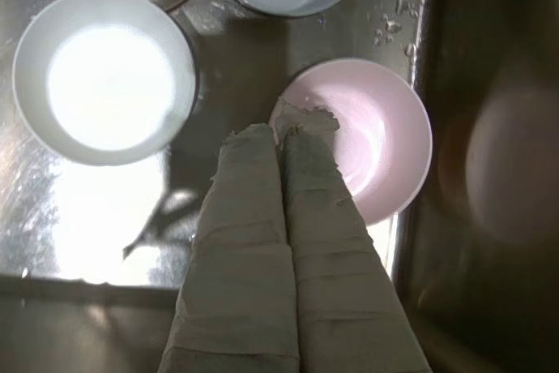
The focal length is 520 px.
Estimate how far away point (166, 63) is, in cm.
39.1
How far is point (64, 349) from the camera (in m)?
0.339
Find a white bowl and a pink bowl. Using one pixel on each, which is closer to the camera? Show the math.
White bowl: pixel (104, 78), depth: about 39.6 cm
Pink bowl: pixel (381, 135), depth: about 44.1 cm
Depths: 39.6 < 44.1
Closer to the camera: white bowl
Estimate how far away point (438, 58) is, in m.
0.413
